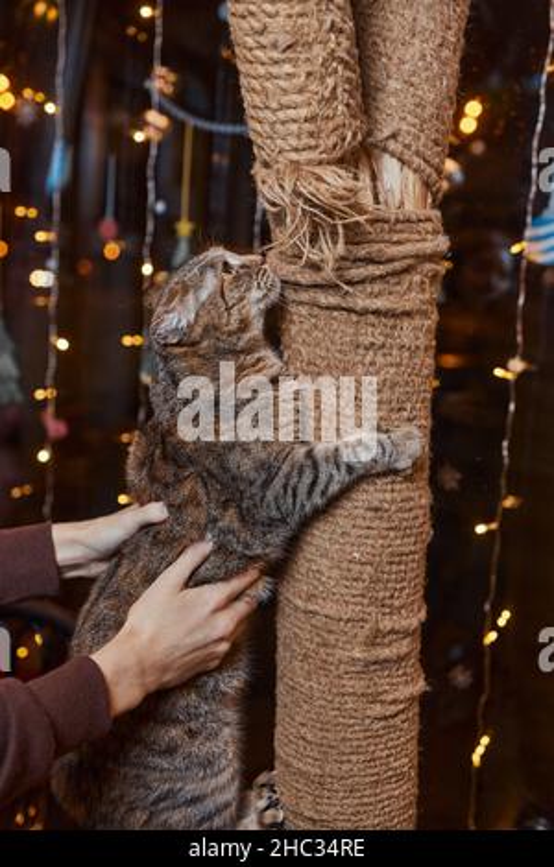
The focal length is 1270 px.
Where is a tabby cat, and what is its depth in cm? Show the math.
Location: (242, 532)
Edges: (148, 825), (259, 261)
Span in the image = √((259 − 148)² + (825 − 261)²) = 575 px
Real span ≈ 49.0 cm
Depth = focal length × real span / span in the image = 1270 × 49.0 / 575 = 108.2 cm
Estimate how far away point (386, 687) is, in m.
1.015
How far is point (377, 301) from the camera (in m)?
0.959
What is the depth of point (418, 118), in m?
0.942
